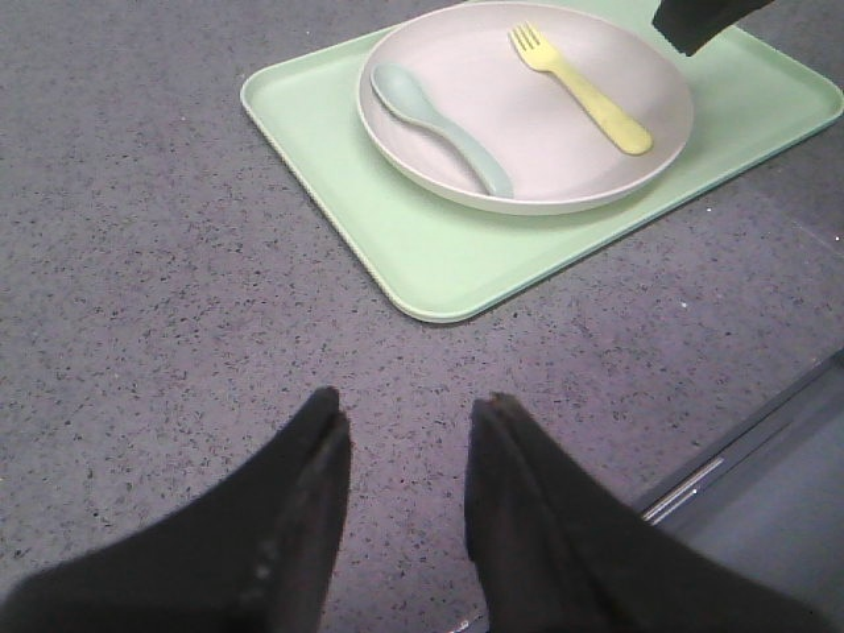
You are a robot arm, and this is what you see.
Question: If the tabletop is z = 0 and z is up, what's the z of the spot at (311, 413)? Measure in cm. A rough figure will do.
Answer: Roughly 19 cm.

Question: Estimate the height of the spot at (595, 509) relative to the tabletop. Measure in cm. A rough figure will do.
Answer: Roughly 21 cm.

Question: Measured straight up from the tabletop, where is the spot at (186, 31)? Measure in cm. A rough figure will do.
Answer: Roughly 0 cm.

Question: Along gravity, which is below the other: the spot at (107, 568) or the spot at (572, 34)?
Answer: The spot at (572, 34).

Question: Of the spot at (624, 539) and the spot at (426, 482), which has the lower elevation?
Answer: The spot at (426, 482).

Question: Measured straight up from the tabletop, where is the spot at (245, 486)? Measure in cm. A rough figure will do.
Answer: Roughly 21 cm.

